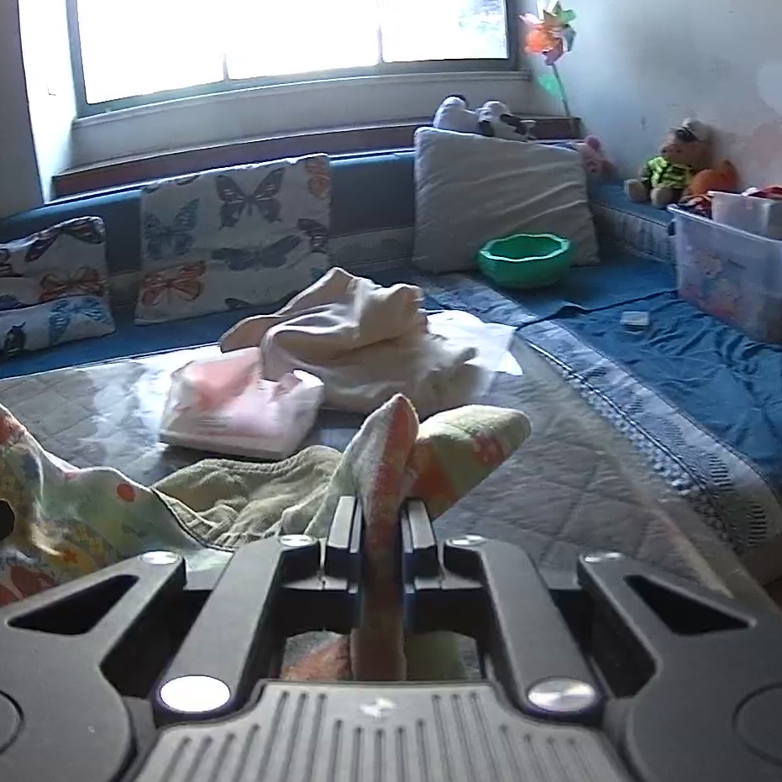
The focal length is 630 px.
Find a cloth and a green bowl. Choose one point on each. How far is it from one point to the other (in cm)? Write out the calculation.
Cloth: pixel (42, 525), depth ≈ 24.5 cm
Green bowl: pixel (525, 260), depth ≈ 165.6 cm
Difference across the image ≈ 65.3 cm
Depth difference = 165.6 − 24.5 = 141.1 cm
Straight-line distance = √(difference across the image² + depth difference²) = √(65.3² + 141.1²) = 155.5 cm
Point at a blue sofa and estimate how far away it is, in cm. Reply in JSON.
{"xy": [714, 368], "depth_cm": 116.4}
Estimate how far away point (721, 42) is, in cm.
147.8
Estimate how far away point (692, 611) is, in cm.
7.0
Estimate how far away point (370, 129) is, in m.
2.41
